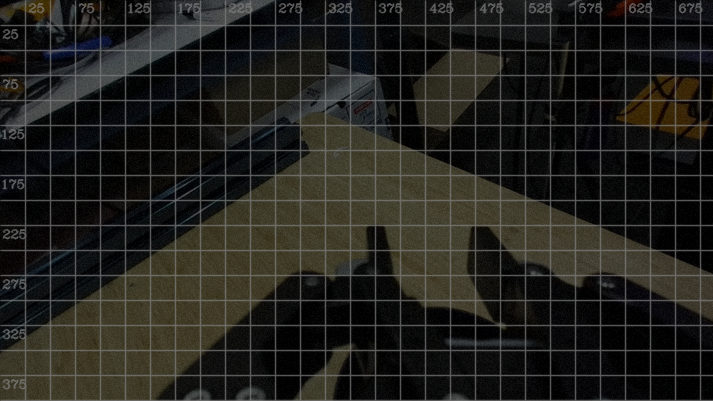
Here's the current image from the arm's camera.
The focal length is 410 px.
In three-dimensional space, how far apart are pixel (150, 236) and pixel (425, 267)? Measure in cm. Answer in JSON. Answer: {"estimate_cm": 32.5}
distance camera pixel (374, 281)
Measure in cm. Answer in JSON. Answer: {"estimate_cm": 12.0}
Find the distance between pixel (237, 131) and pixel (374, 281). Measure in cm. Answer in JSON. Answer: {"estimate_cm": 78.4}
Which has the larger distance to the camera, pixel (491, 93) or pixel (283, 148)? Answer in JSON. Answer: {"estimate": "pixel (491, 93)"}
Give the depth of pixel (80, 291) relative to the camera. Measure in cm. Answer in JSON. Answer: {"estimate_cm": 44.7}
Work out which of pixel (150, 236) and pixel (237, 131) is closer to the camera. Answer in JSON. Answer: {"estimate": "pixel (150, 236)"}
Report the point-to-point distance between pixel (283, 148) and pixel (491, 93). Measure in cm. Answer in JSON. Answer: {"estimate_cm": 154.2}
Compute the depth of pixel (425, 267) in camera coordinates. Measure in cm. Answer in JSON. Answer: {"estimate_cm": 35.7}
